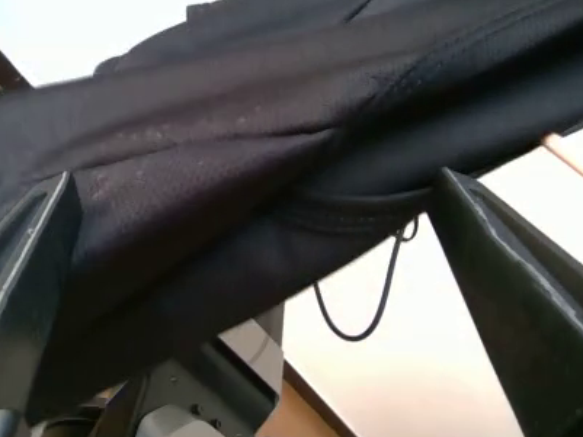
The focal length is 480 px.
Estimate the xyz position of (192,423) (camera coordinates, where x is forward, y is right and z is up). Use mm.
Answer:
(363, -77, -160)

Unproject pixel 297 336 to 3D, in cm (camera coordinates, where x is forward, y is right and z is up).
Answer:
(201.6, 1.7, -49.3)

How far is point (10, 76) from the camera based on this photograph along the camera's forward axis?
126.9 centimetres

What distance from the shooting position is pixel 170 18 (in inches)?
46.51

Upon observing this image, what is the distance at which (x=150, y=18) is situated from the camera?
118.2 centimetres

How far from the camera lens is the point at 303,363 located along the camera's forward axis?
213.8 centimetres

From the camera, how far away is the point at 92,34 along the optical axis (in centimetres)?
121.1

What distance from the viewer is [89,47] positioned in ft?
4.05

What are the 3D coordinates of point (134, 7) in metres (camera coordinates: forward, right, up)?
(1.163, -0.405, 0.547)

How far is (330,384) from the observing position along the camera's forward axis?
218.6 cm

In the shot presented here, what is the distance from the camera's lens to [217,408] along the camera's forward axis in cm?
41.0

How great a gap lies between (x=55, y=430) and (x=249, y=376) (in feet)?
0.57

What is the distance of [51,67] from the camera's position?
4.191ft
